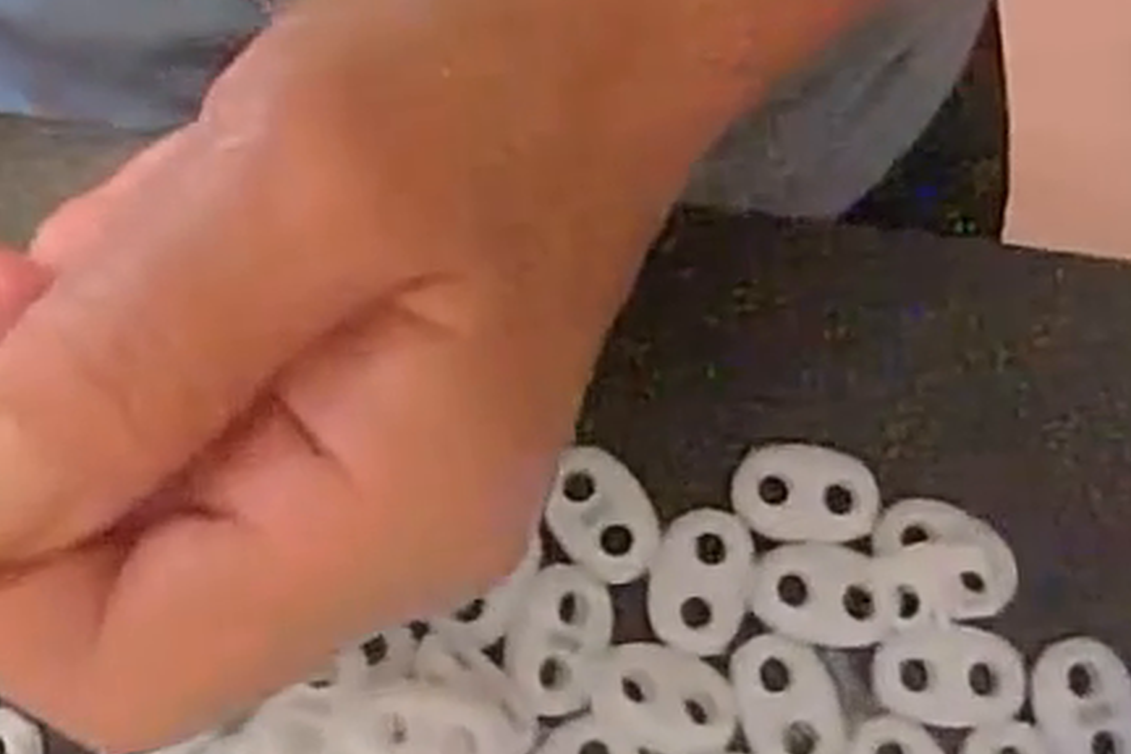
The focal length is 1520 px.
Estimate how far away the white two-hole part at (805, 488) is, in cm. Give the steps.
Edge pixels: (729, 495), (881, 496)
Real span: about 2.4 cm
Span in the image = sqrt((881 - 729)^2 + (496 - 495)^2) = 152 px
Distance = focal length * real span / span in the image = 1520 * 2.4 / 152 = 24.0 cm
